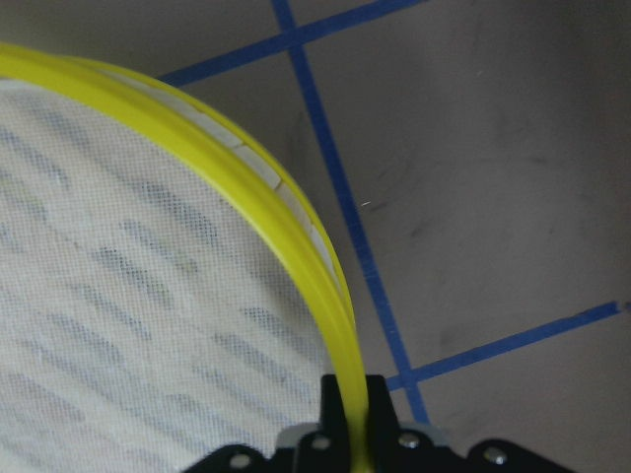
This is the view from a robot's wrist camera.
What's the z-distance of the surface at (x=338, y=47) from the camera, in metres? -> 0.286 metres.
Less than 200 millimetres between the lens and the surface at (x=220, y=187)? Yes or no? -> Yes.
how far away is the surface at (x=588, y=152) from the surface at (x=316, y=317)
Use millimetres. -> 265 millimetres.
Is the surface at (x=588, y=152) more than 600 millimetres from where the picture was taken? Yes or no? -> No.
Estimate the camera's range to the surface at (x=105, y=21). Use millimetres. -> 279 millimetres.
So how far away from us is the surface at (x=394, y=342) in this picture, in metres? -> 0.311 metres.
